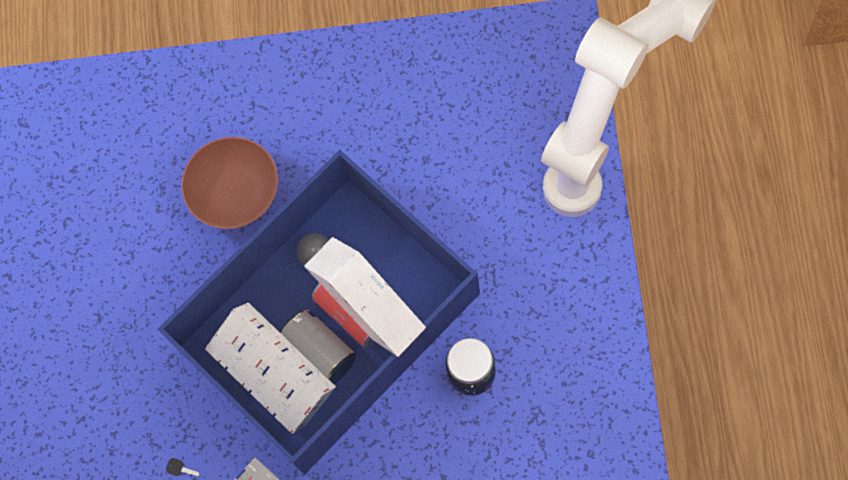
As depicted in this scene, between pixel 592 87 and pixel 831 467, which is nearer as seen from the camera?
pixel 592 87

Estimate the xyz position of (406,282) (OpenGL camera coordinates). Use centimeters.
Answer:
(-2.8, -6.9, -235.4)

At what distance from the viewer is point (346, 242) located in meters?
2.381

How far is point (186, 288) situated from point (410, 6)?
1248mm

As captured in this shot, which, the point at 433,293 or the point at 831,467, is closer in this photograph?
the point at 433,293

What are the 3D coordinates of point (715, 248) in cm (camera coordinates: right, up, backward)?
(63.5, -1.9, -317.5)

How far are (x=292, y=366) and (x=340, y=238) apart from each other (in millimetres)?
263

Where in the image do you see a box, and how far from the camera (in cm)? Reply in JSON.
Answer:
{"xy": [365, 296], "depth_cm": 213.7}

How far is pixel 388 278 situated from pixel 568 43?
1.664 ft

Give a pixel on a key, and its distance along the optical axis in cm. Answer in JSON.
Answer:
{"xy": [178, 468], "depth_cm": 228.9}

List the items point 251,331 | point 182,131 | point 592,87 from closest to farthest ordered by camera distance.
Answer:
point 592,87 < point 251,331 < point 182,131

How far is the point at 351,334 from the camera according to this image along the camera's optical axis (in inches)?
90.25

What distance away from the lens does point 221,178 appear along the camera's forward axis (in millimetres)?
2429

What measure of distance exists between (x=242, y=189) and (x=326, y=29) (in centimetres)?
31.9

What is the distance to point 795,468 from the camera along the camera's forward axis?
3023 mm

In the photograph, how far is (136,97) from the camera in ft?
8.163

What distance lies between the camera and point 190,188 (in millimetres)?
2400

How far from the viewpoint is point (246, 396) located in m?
2.316

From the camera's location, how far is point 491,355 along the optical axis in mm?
2216
